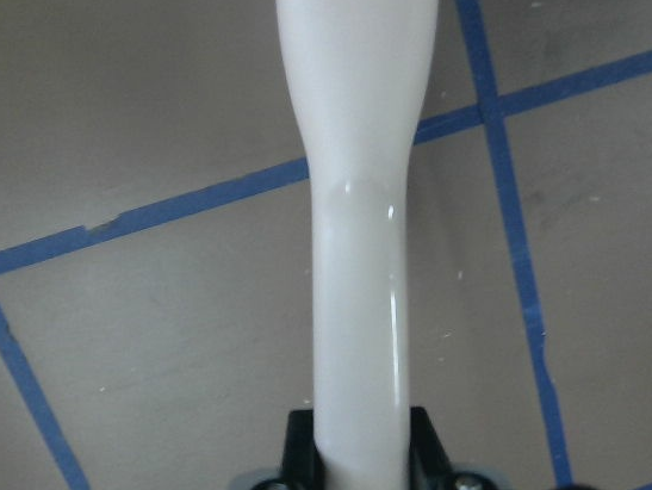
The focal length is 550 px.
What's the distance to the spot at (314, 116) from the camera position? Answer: 148 mm.
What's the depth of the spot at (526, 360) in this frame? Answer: 289 mm.
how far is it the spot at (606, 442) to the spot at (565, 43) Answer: 214 mm.
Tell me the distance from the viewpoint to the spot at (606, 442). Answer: 309 mm.
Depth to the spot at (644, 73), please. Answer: 257 mm.
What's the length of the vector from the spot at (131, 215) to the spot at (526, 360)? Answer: 208 mm.
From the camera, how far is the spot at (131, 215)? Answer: 245 mm.
